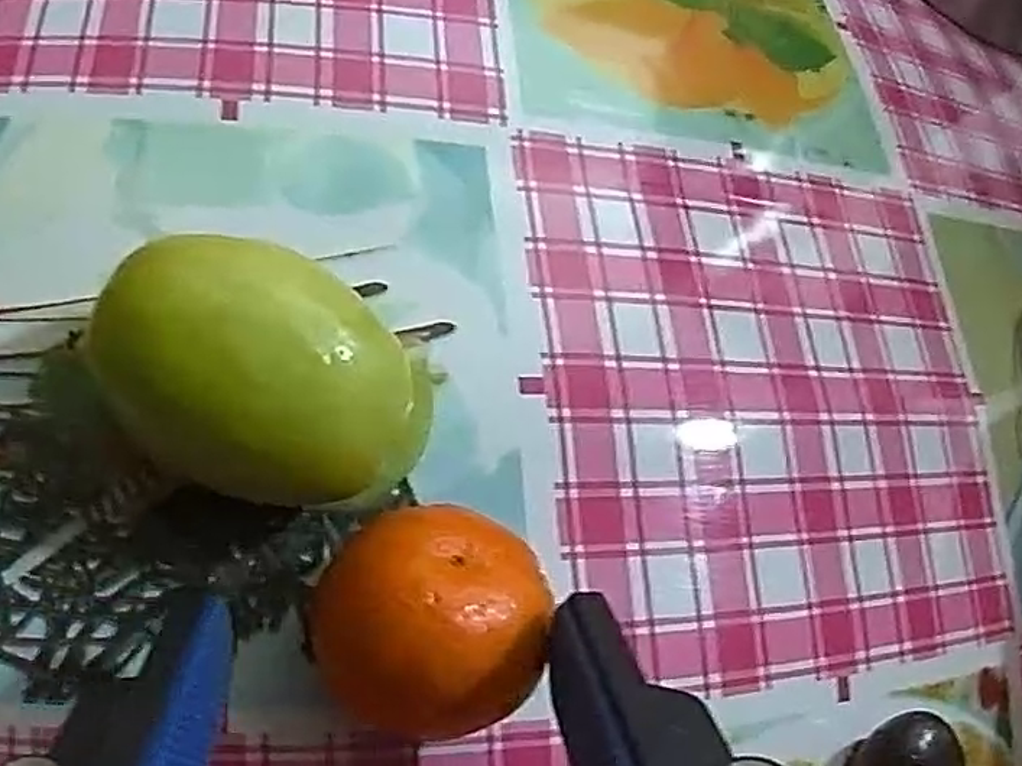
1. If the picture were mirrored vertically, on which side of the orange seen at (431, 617) would the green fruit seen at (256, 364) show up, left or right?
Options: right | left
left
2. If the image were wrongly displayed as its mirror image, which way would one look from the green fruit seen at (256, 364) to find the orange seen at (431, 617), left or right?
Options: left | right
left
